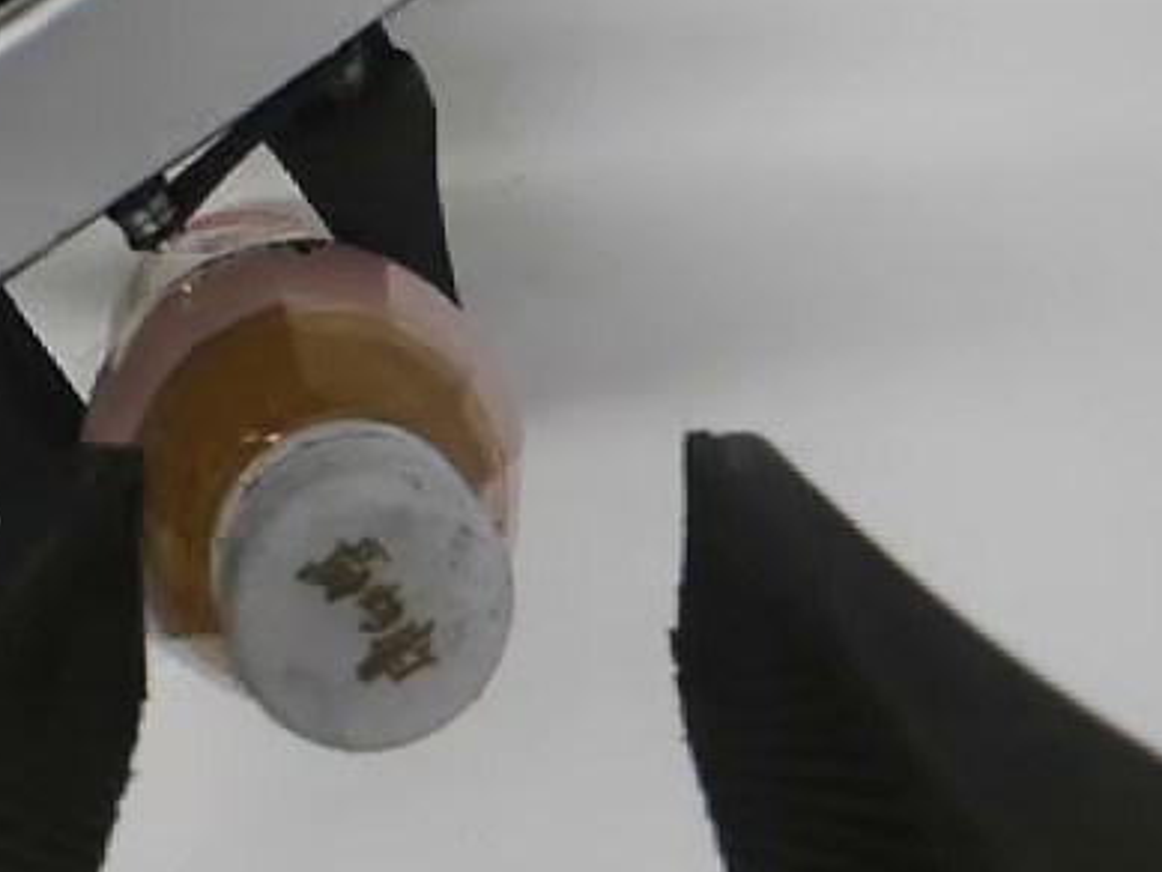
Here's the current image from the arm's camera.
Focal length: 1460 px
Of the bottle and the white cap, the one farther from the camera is the bottle.
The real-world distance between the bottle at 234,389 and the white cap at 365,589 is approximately 4 cm.
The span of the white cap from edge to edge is 3 cm.
